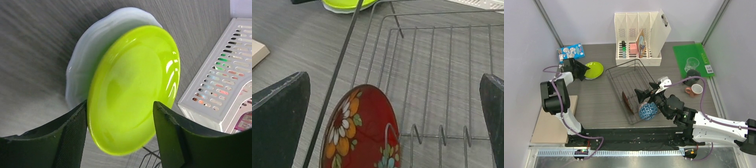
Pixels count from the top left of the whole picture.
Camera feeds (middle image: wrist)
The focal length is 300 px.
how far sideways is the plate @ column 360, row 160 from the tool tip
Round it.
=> Left: 0.04 m
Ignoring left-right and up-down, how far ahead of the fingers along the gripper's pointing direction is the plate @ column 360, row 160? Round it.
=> 0.03 m
